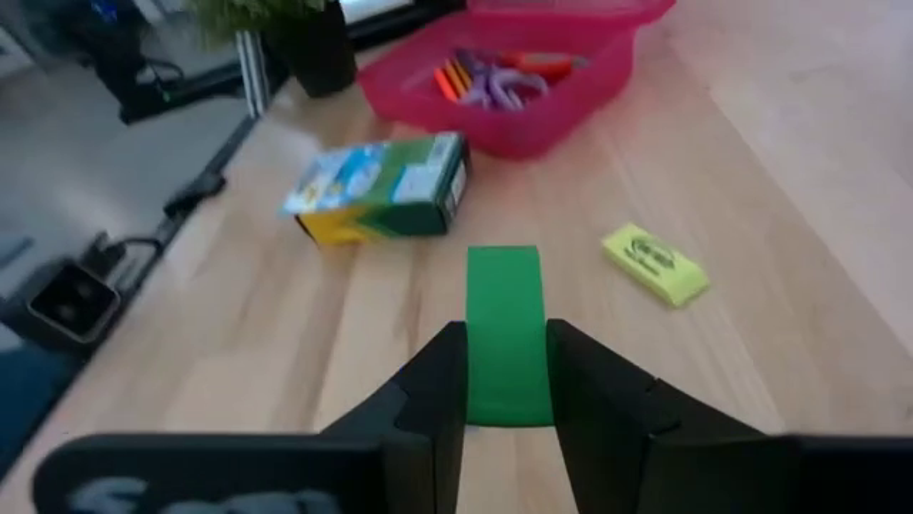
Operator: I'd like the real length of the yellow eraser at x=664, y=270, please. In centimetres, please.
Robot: around 5 centimetres
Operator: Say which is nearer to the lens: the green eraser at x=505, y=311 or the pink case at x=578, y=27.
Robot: the green eraser
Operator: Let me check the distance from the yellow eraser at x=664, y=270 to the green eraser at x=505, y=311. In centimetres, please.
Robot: around 12 centimetres
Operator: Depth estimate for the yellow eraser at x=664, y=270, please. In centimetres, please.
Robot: around 21 centimetres
